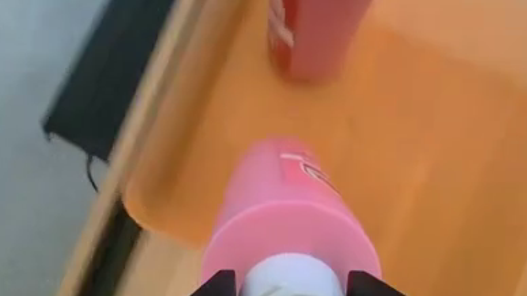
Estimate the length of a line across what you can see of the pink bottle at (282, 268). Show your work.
Physical span ~ 3.6 cm
Endpoints: (207, 249), (345, 285)
Span in the image = sqrt((345 - 207)**2 + (285 - 249)**2) = 143 px
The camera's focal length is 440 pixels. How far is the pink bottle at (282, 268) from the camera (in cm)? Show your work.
Distance from the camera = focal length * physical span / span in the image = 440 * 3.6 / 143 = 11.1 cm
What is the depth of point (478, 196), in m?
0.28
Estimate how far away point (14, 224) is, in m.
1.15
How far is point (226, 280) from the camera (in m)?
0.10
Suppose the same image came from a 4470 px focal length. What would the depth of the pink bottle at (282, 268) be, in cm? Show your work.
Distance from the camera = focal length * physical span / span in the image = 4470 * 3.6 / 143 = 112.5 cm
